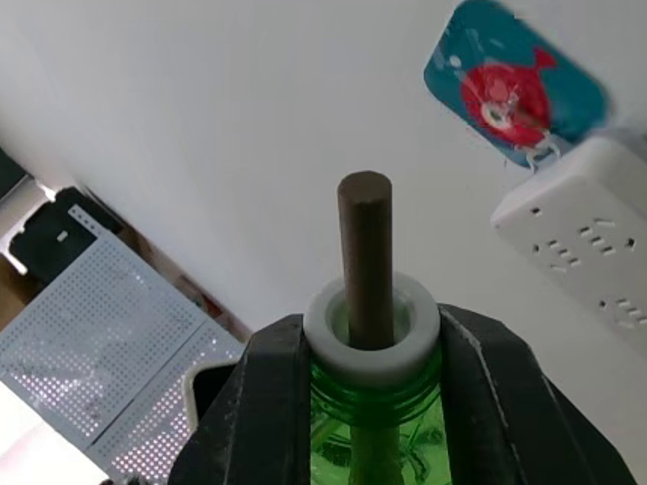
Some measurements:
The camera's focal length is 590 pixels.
- Tell me whether pixel (335, 303) is closer to the camera than pixel (174, 6). True or false?
- True
- The green liquid bottle near (379, 420) or pixel (551, 186): which one is nearer the camera?
- The green liquid bottle near (379, 420)
- Compare the depth of pixel (493, 164) and pixel (524, 61). Which is farther?
- Pixel (493, 164)
